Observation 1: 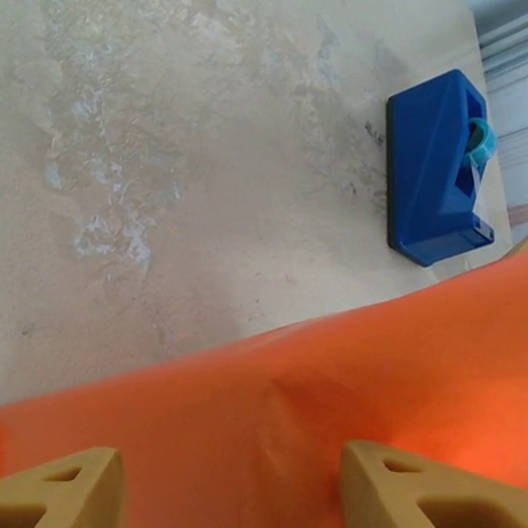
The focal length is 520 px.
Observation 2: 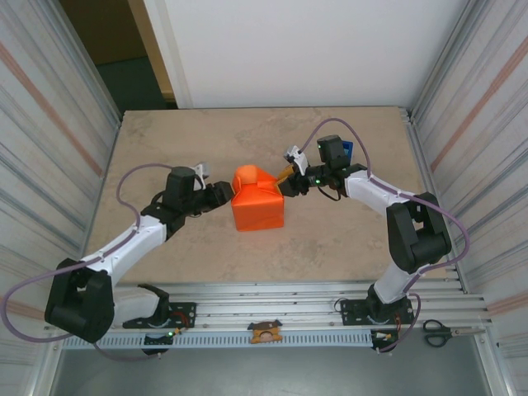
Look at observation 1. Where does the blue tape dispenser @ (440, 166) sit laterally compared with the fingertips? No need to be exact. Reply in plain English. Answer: The side-to-side move that centers the gripper on the blue tape dispenser @ (440, 166) is 7 in right.
